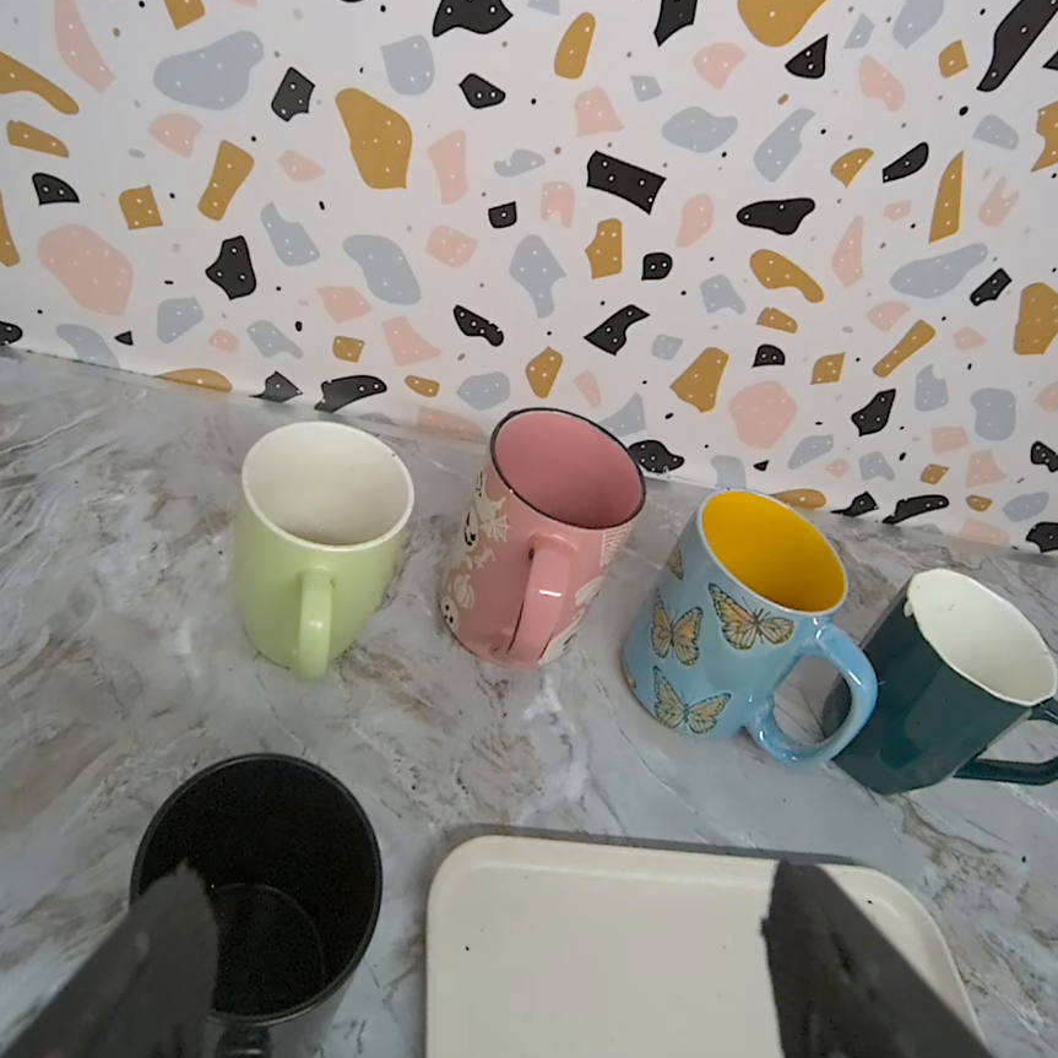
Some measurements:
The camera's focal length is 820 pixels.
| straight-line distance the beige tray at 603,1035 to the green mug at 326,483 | 269 millimeters. |
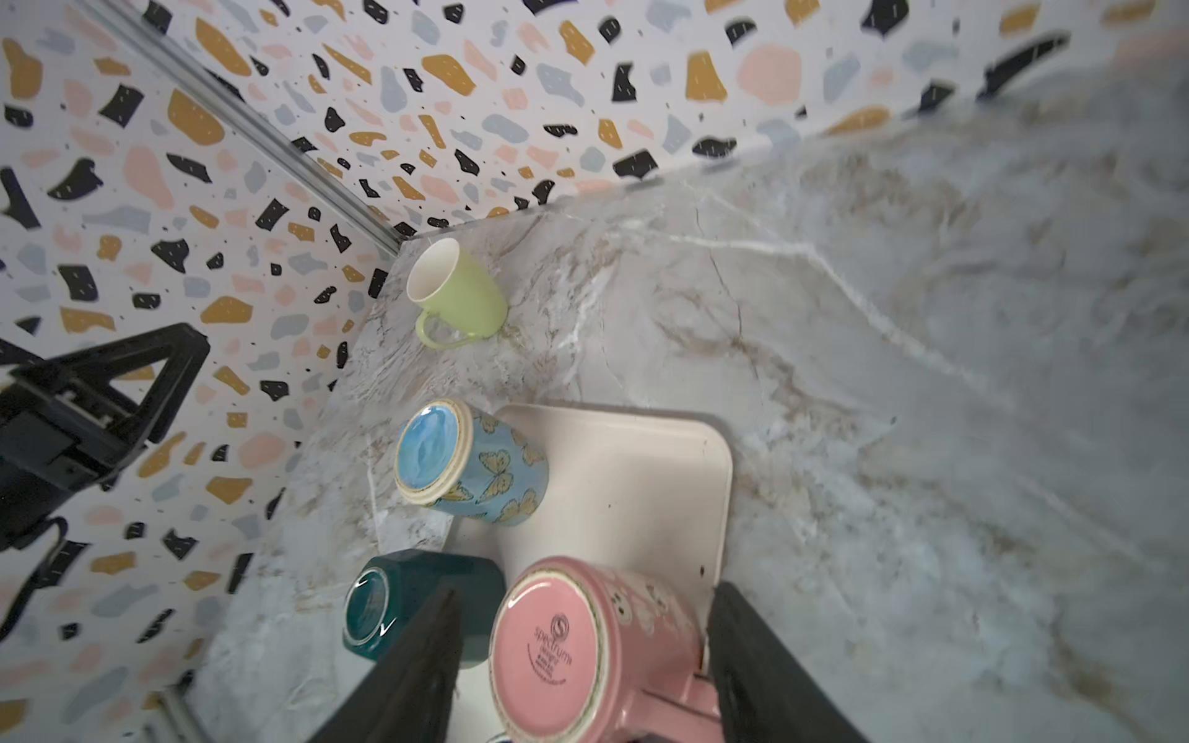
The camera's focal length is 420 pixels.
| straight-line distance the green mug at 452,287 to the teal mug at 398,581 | 278 millimeters. |
